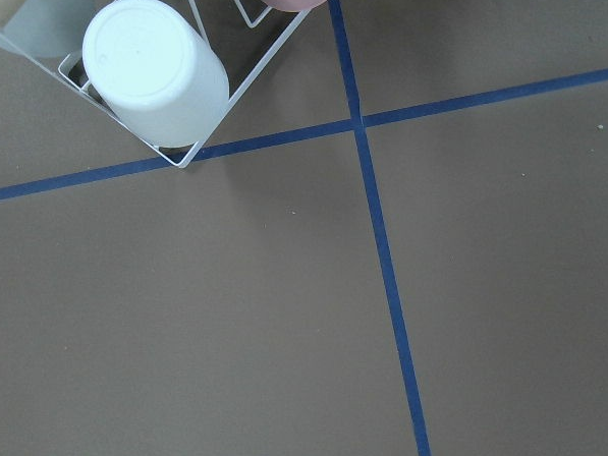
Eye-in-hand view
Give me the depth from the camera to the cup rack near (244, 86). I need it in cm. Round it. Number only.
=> 40
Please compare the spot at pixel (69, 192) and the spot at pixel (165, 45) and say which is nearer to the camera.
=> spot at pixel (165, 45)
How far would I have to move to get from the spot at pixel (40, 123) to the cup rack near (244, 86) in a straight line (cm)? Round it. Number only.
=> 18
